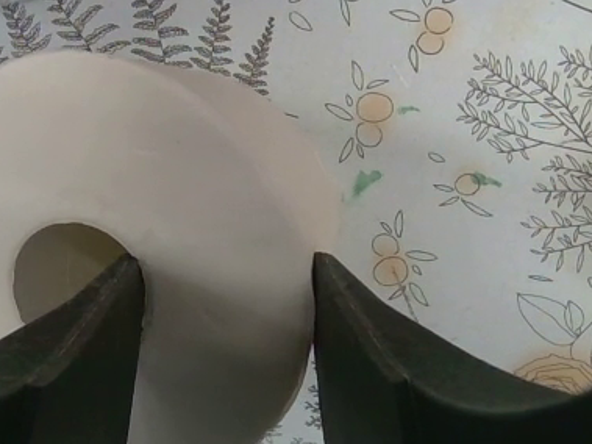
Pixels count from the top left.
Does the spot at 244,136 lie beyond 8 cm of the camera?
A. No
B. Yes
B
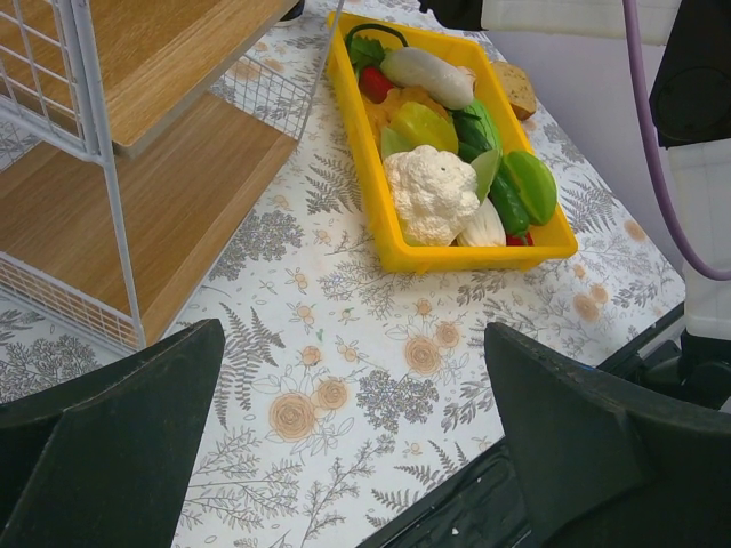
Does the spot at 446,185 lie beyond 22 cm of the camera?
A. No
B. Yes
B
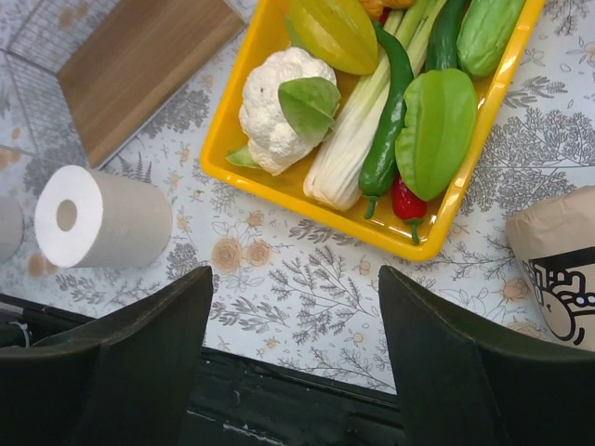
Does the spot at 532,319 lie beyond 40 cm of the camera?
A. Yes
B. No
B
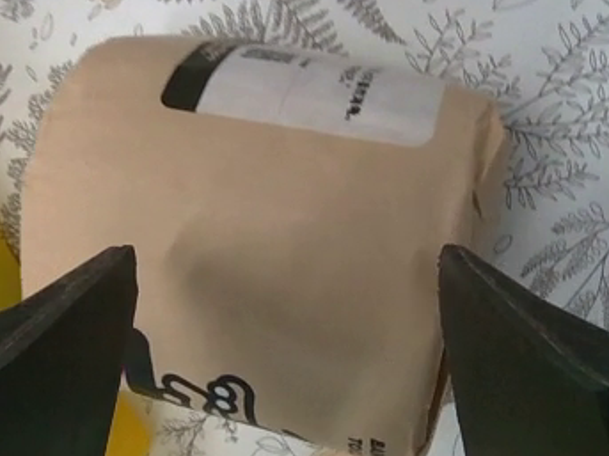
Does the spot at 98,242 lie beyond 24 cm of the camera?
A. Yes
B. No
B
